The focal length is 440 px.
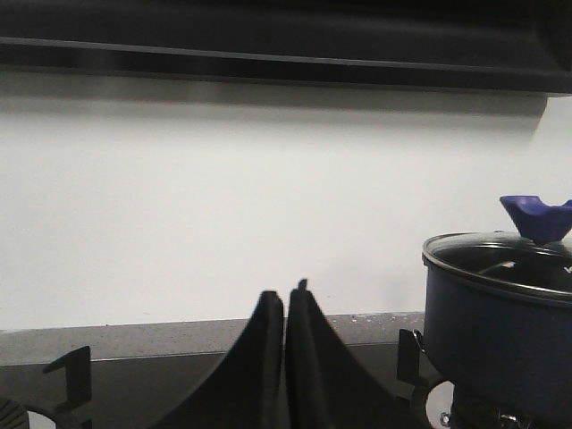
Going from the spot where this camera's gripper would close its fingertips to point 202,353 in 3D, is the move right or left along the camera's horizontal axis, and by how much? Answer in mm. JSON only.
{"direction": "left", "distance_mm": 92}

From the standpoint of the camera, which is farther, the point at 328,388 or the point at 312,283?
the point at 312,283

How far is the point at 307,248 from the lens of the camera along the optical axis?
0.58m

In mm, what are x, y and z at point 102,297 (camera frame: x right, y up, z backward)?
(-225, -123, -542)

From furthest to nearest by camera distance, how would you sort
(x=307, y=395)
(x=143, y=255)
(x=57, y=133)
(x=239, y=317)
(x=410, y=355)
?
1. (x=239, y=317)
2. (x=143, y=255)
3. (x=57, y=133)
4. (x=410, y=355)
5. (x=307, y=395)

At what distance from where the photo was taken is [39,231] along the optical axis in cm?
51.5

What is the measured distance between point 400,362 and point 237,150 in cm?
30.1

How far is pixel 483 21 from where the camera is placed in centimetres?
55.6

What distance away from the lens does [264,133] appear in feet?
1.80

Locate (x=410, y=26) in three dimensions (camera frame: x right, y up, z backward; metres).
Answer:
(0.150, 0.206, -0.537)

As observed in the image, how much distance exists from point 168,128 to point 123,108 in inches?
2.10

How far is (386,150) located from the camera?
0.59 m

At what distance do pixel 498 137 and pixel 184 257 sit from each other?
0.46m

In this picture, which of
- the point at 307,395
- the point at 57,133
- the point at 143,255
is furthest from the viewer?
the point at 143,255

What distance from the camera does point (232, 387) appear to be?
2.73 inches

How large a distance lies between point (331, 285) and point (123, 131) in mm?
328

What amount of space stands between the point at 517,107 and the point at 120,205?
1.785ft

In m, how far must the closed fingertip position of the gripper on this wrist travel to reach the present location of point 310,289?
0.49

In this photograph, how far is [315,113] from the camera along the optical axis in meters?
0.56

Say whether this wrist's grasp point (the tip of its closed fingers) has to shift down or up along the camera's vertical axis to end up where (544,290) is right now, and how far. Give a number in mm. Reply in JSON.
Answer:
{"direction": "down", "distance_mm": 22}

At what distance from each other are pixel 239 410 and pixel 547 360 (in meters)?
0.27

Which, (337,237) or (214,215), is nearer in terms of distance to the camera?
(214,215)

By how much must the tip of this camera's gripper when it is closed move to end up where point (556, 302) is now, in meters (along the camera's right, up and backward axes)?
(0.159, -0.029, -0.145)

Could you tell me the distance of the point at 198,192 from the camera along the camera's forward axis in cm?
54.4

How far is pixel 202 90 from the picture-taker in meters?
0.53

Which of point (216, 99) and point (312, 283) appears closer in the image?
point (216, 99)

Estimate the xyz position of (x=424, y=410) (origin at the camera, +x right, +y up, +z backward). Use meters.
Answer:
(0.116, -0.180, -0.374)
